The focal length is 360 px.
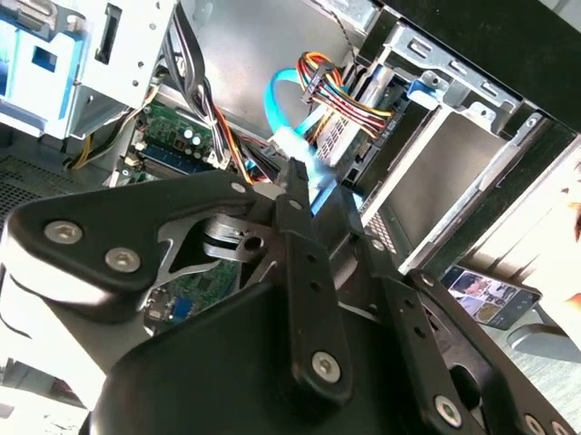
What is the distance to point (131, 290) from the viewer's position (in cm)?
6.6

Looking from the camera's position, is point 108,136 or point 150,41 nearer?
point 150,41

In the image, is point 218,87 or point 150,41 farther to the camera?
point 218,87

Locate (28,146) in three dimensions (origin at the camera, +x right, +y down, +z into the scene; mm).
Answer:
(-259, -68, 352)

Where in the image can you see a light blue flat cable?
(271, 101)

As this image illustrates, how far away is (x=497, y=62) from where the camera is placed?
175mm

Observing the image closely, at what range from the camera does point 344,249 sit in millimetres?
123

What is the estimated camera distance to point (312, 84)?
200mm

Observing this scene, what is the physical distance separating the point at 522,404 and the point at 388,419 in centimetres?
3.6

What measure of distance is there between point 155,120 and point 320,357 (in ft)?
1.086

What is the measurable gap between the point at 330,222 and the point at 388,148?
102mm

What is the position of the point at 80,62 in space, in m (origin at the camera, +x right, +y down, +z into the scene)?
(-0.106, -0.078, 0.181)

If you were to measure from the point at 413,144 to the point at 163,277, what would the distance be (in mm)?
176

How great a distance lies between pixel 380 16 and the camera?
16.8 centimetres

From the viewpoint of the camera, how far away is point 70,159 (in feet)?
1.183

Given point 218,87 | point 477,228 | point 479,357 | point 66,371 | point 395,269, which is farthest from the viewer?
point 218,87

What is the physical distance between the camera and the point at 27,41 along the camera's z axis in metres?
0.168

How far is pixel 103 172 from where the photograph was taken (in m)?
0.372
